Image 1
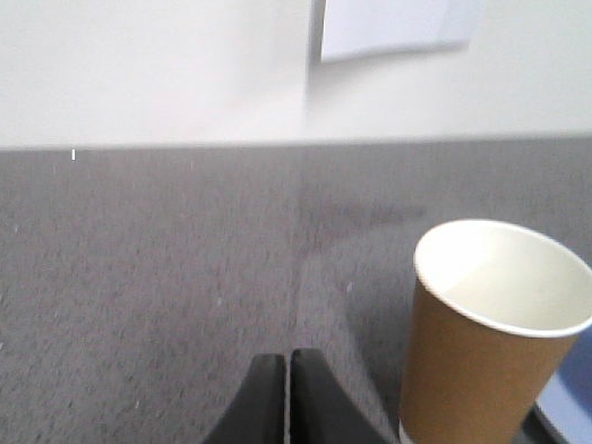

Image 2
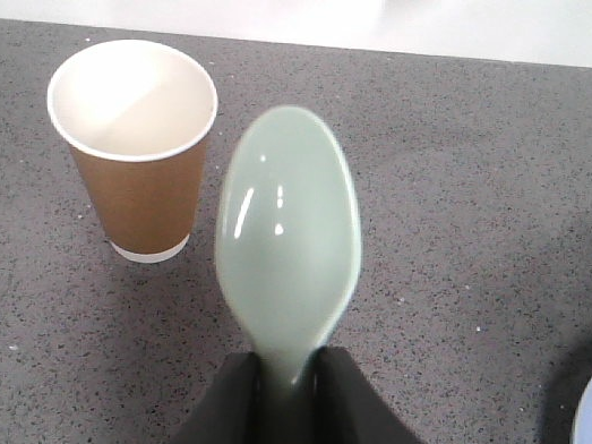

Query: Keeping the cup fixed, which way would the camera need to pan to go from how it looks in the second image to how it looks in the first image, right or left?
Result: Left.
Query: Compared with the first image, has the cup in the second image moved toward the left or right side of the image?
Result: Left.
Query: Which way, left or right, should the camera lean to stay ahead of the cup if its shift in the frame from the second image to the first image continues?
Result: Right.
